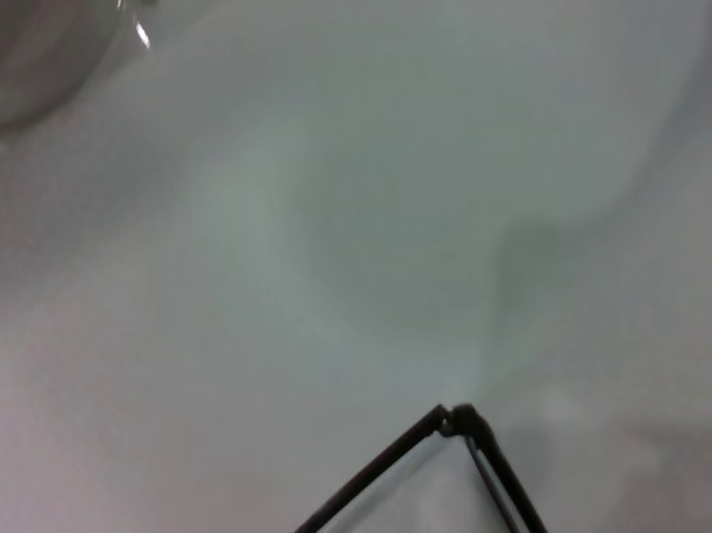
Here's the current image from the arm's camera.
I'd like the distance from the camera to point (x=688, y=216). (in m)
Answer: 0.28 m
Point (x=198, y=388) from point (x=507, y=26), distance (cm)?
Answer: 16 cm
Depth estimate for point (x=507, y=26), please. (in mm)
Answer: 292 mm
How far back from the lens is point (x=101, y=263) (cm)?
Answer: 28 cm
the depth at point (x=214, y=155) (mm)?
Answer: 288 mm
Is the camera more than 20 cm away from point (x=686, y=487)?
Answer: yes
